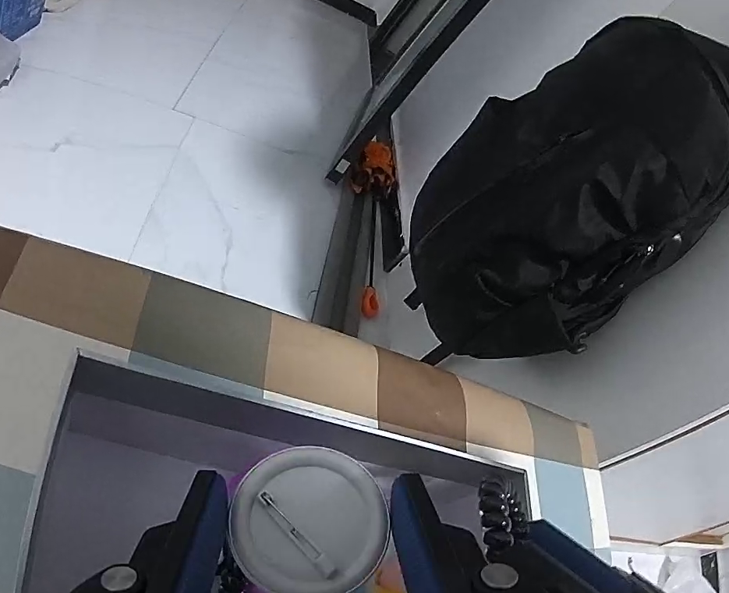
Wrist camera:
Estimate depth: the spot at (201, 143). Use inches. I'd estimate 37.0 inches.
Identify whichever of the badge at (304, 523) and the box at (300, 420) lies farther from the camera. Farther: the box
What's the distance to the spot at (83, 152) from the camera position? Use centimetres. It's roughly 75.3 centimetres from the lens.
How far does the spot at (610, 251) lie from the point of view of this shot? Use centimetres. Looks like 39.7 centimetres.
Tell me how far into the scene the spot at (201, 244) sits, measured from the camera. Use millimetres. 789 millimetres.
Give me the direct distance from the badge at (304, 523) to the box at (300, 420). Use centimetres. roughly 4.0 centimetres
